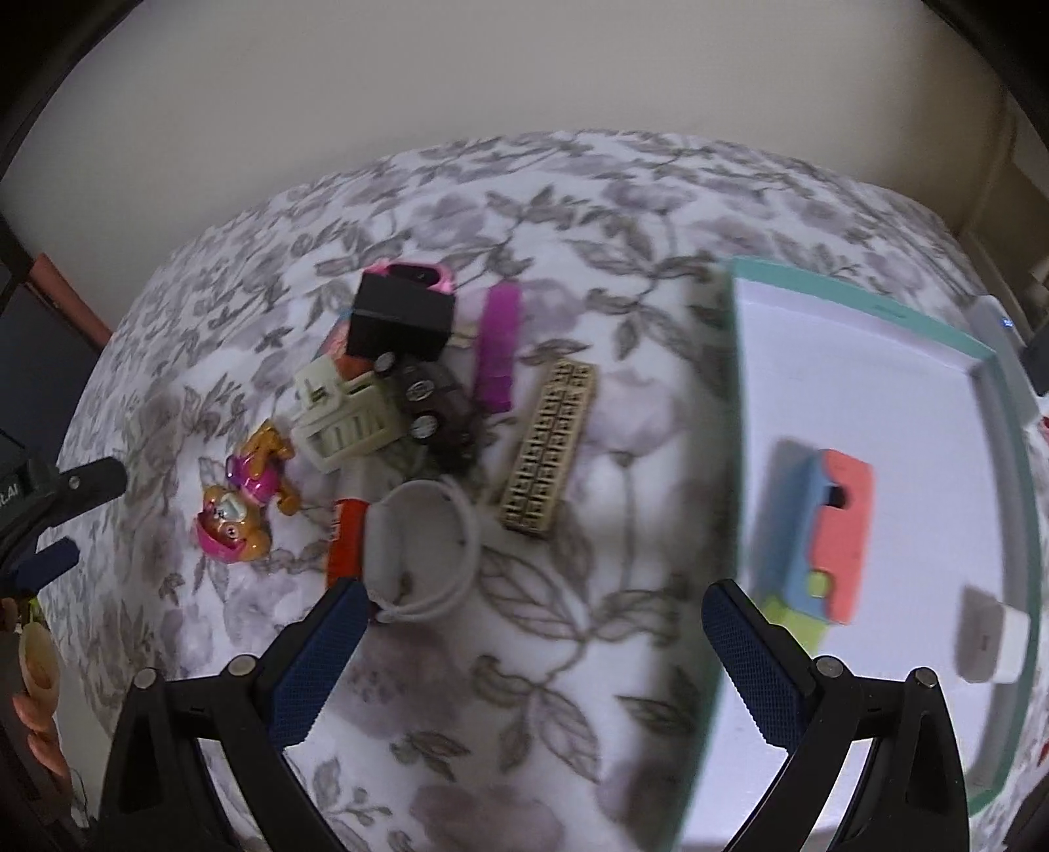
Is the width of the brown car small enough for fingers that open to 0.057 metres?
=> yes
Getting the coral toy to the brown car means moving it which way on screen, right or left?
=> left
